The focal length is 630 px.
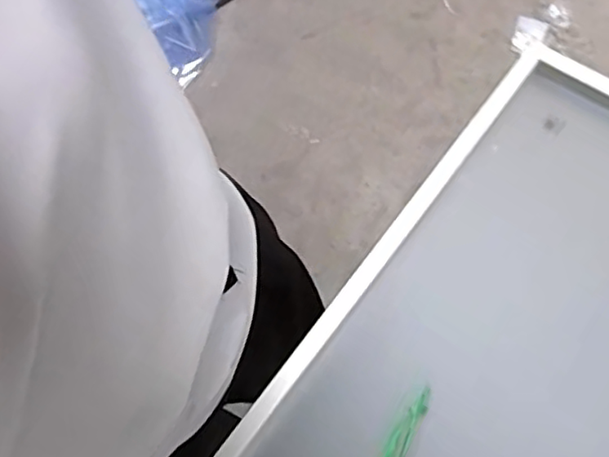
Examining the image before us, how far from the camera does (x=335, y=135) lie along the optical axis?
151.3 cm

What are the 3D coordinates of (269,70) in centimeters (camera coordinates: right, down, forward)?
(-8.4, -40.0, 158.7)

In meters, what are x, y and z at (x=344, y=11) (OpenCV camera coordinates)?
(0.110, -0.593, 1.687)

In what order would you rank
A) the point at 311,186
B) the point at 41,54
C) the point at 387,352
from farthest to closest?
the point at 311,186, the point at 387,352, the point at 41,54

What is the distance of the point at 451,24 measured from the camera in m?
1.601

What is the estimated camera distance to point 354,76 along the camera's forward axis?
156.2cm

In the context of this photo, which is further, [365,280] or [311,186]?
[311,186]

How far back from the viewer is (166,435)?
1.314ft

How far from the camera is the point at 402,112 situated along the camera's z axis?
1.589 metres

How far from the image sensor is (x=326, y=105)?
1.538 m

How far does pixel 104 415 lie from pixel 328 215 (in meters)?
1.112

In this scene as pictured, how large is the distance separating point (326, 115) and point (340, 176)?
16.6 cm

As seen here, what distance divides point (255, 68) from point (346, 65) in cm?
22.9

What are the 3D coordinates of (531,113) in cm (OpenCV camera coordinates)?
(25.1, -12.7, 66.9)

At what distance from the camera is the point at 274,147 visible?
5.033ft

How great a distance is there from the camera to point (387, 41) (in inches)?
64.70

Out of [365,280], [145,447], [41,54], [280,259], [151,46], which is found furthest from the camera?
[280,259]

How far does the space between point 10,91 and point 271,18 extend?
154.6 centimetres

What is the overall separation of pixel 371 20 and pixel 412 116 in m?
0.309

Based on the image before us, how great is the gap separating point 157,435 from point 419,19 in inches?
57.92

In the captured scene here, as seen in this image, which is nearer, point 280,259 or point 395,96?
point 280,259

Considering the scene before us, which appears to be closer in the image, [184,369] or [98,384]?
[98,384]

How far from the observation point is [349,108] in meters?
1.520
